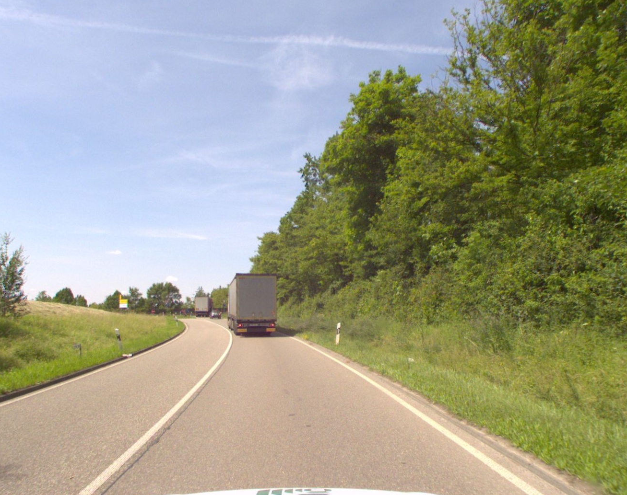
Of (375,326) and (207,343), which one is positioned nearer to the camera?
(375,326)

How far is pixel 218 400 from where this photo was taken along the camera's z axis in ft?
25.3

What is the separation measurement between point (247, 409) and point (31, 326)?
14750 millimetres

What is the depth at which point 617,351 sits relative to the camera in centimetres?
752

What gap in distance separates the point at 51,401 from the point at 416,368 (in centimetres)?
754

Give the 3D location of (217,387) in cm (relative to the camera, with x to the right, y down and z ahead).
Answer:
(-198, 285, 915)

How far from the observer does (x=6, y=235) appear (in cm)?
2003

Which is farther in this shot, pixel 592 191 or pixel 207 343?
pixel 207 343

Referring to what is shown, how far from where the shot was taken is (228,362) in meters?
14.1

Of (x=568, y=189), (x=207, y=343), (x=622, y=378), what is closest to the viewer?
(x=622, y=378)

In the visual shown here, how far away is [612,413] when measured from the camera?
605 centimetres

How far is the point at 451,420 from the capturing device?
239 inches

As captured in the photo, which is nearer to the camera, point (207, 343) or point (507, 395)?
point (507, 395)

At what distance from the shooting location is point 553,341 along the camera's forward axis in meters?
9.31

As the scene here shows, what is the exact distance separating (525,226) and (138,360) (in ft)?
43.0

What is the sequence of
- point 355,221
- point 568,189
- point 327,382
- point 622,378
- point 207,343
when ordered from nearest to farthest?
point 622,378 → point 327,382 → point 568,189 → point 207,343 → point 355,221

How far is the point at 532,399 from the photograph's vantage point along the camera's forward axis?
6.80 metres

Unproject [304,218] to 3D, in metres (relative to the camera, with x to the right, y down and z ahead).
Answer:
(-1.01, -2.65, 47.10)

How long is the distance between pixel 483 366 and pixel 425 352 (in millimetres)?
3271

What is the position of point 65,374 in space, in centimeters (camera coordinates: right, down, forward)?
(-647, 326, 1144)

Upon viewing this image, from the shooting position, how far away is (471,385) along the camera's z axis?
801 centimetres

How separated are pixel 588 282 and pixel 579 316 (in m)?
0.71

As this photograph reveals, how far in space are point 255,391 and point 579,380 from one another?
552 centimetres
